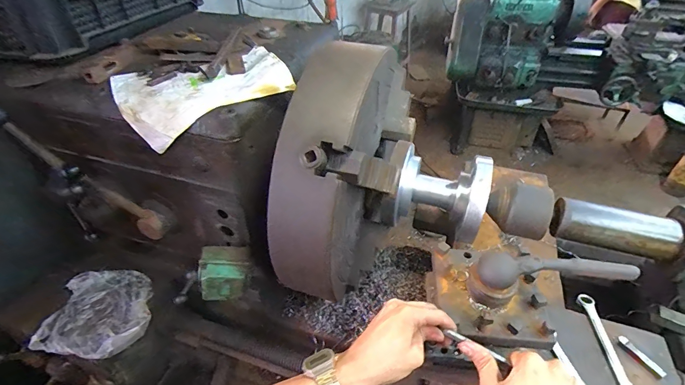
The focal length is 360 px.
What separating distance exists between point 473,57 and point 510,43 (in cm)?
23.5

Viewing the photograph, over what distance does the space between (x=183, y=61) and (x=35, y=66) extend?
289mm

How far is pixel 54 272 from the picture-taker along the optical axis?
2.832ft

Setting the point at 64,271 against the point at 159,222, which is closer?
the point at 159,222

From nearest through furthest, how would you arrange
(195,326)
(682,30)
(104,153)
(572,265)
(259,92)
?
(572,265) < (259,92) < (104,153) < (195,326) < (682,30)

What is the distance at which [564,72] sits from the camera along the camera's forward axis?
2.251m

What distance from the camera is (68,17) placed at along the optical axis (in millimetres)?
713

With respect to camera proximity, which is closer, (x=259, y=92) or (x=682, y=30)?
(x=259, y=92)

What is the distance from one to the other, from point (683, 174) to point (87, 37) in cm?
291.8

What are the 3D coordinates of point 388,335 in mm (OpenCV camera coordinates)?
(49, 152, 381)

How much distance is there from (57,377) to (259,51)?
865 millimetres

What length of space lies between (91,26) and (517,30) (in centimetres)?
217.2

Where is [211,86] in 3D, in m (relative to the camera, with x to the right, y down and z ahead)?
(-0.224, -0.181, 0.611)

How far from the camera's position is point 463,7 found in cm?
214.6

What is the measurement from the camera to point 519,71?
2.138 meters

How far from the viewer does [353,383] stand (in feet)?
1.181

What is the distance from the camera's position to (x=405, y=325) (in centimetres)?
38.3

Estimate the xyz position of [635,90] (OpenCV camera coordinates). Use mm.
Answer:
(1592, -553, 1941)

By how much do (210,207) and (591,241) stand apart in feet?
2.229

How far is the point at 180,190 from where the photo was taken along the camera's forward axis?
674 millimetres

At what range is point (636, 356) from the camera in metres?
0.500

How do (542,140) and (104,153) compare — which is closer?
(104,153)

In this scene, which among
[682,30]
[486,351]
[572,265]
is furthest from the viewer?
[682,30]
